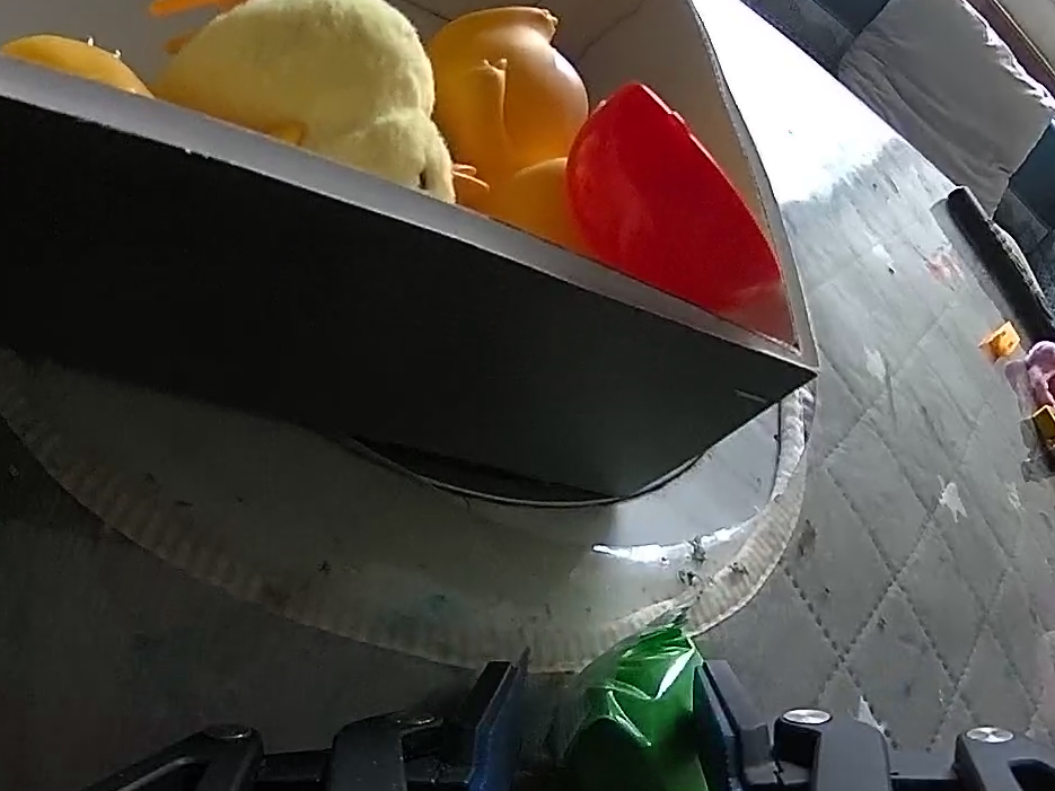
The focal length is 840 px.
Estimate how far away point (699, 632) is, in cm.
22.3
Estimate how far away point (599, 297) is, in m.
0.142
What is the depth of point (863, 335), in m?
0.379
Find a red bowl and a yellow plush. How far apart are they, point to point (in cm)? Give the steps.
Red bowl: pixel (657, 209), depth ≈ 15.6 cm
Yellow plush: pixel (318, 67), depth ≈ 14.5 cm
Difference across the image ≈ 7.3 cm
Depth difference = 15.6 - 14.5 = 1.1 cm
Total distance = sqrt(difference across the image^2 + depth difference^2) = sqrt(7.3^2 + 1.1^2) = 7.4 cm
